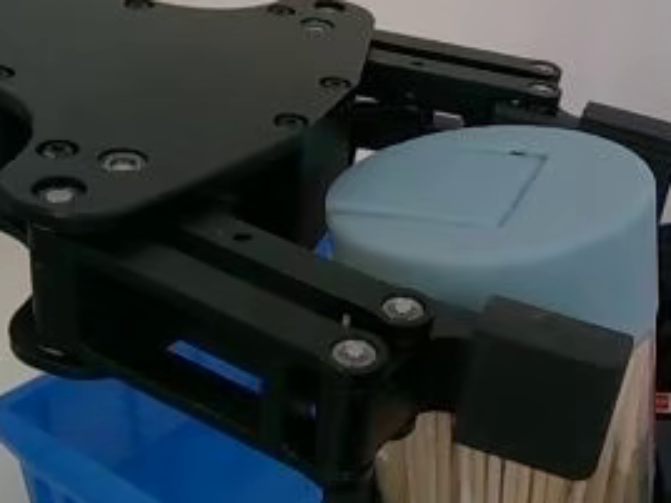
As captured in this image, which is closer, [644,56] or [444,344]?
[444,344]

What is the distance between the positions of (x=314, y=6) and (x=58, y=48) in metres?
0.05

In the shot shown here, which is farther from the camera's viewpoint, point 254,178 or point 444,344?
point 254,178

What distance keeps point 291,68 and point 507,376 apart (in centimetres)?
6.6

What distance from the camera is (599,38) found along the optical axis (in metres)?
0.56

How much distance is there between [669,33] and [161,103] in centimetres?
45.1

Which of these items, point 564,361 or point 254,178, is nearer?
point 564,361

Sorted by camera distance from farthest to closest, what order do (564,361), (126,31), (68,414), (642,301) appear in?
1. (68,414)
2. (126,31)
3. (642,301)
4. (564,361)

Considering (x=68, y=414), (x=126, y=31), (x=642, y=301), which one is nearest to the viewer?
(x=642, y=301)

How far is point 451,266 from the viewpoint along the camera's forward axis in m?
0.12

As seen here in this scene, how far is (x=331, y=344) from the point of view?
12.0 centimetres

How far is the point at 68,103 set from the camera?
14.1 cm

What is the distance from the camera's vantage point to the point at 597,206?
12.7 centimetres

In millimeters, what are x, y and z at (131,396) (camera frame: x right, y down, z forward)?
(-104, 75, 546)

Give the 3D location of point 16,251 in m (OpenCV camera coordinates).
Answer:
(-0.229, -0.002, 0.764)

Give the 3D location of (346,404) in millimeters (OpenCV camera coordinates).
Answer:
(2, 17, 113)

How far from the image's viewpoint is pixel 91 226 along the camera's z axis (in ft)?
0.40

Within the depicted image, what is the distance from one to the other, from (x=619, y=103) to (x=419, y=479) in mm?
471

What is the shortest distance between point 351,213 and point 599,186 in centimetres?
3.5

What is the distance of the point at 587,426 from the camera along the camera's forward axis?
0.373 ft

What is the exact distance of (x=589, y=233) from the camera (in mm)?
122

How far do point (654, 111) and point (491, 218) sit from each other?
464 mm

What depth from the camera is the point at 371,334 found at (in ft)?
0.41
